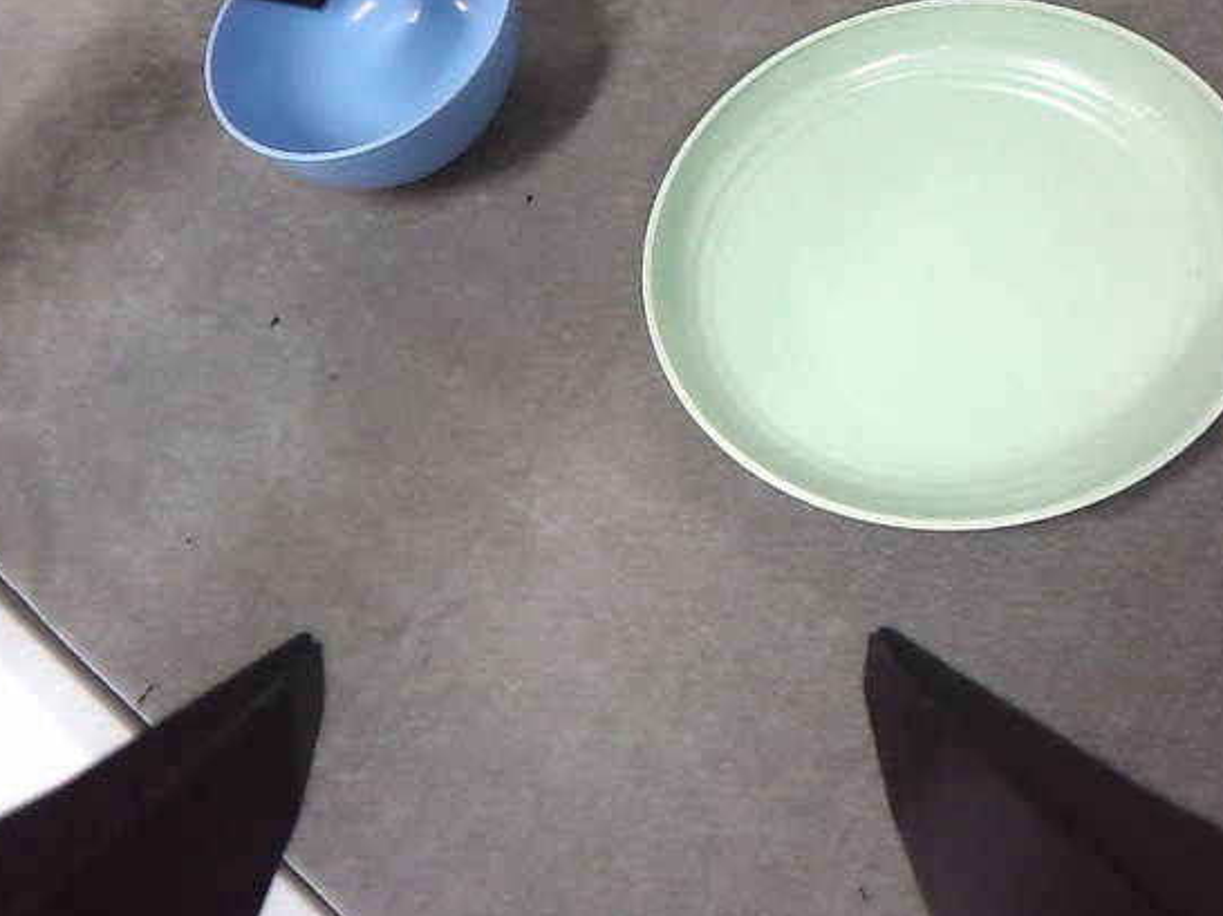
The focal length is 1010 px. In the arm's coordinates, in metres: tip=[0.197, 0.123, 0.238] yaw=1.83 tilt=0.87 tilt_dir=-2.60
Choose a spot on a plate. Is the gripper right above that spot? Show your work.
Plate: at (966, 240)
Spot straight below the gripper: (809, 816)
Gap right in the image ≈ 0.071 m
Gap up in the image ≈ 0.188 m
Image right, in the arm's axes = (cos(yaw), sin(yaw)) = (cos(1.83), sin(1.83)) = (-0.256, 0.967)
Image up, in the arm's axes = (-sin(yaw), cos(yaw)) = (-0.967, -0.256)
Move = gap right * image right + gap up * image up = 0.071 * (-0.256, 0.967) + 0.188 * (-0.967, -0.256) = (-0.200, 0.021) m
Goal = tip + move = (0.197, 0.123) + (-0.200, 0.021) = (-0.003, 0.144) m
Distance to move = sqrt((-0.200)^2 + 0.021^2) = 0.201 m
Lined up (within 0.02 m)? 0.201 >= 0.02, so no
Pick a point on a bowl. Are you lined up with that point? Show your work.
Bowl: at (363, 90)
Spot straight below the gripper: (809, 816)
Gap right in the image ≈ -0.173 m
Gap up in the image ≈ 0.309 m
Image right, in the arm's axes = (cos(yaw), sin(yaw)) = (cos(1.83), sin(1.83)) = (-0.256, 0.967)
Image up, in the arm's axes = (-sin(yaw), cos(yaw)) = (-0.967, -0.256)
Move = gap right * image right + gap up * image up = -0.173 * (-0.256, 0.967) + 0.309 * (-0.967, -0.256) = (-0.255, -0.246) m
Goal = tip + move = (0.197, 0.123) + (-0.255, -0.246) = (-0.058, -0.123) m
Distance to move = sqrt((-0.255)^2 + (-0.246)^2) = 0.354 m
Lined up (within 0.02 m)? 0.354 >= 0.02, so no
